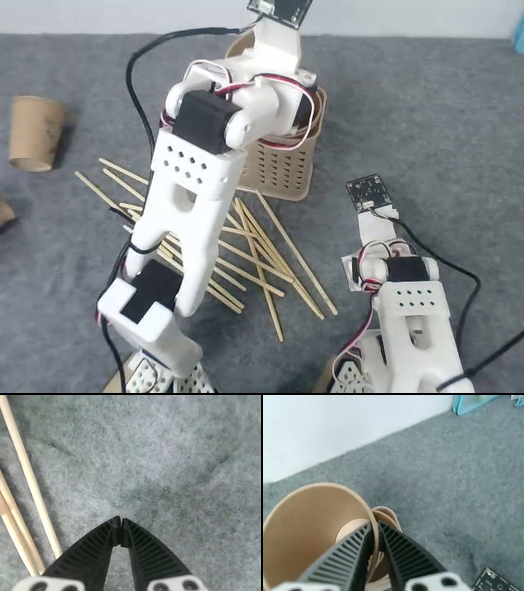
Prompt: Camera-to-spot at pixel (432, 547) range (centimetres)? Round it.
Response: About 35 cm.

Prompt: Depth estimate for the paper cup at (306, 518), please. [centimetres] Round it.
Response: About 16 cm.

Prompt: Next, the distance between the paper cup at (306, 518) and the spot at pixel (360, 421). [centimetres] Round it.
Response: About 36 cm.

